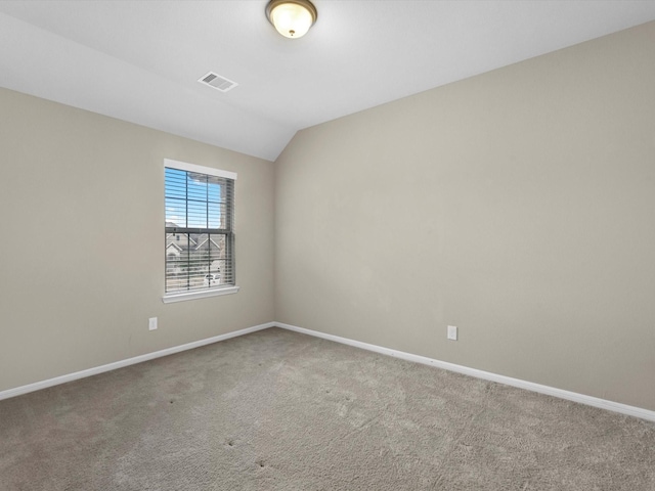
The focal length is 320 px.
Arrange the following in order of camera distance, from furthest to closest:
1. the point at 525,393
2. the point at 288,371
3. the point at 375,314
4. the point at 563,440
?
the point at 375,314 → the point at 288,371 → the point at 525,393 → the point at 563,440

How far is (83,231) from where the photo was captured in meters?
2.96

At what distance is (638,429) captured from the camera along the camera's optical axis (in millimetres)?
2133

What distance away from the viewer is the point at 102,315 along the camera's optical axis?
3.08m

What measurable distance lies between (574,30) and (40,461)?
14.3 ft

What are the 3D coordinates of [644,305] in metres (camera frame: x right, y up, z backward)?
(2.22, -0.42, -2.28)

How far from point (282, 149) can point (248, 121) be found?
782 mm

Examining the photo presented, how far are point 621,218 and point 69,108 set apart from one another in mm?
4556

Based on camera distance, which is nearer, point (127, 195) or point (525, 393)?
point (525, 393)

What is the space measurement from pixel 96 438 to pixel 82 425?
25 centimetres

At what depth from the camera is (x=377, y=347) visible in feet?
12.0

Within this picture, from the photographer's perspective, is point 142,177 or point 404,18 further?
point 142,177

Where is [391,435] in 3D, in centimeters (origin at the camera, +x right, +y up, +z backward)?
(41, -121, -208)

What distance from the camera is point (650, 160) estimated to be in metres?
2.25

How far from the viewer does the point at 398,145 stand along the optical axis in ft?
11.3

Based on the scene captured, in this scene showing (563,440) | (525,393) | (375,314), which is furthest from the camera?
(375,314)

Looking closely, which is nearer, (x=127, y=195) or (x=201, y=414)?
(x=201, y=414)

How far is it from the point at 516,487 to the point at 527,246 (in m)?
1.78

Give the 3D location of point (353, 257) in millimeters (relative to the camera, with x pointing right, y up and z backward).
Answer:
(309, -139, -3842)

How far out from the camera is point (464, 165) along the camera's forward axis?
9.96ft

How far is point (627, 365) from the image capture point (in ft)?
7.66

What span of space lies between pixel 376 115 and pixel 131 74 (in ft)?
7.80

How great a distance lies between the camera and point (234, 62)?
107 inches
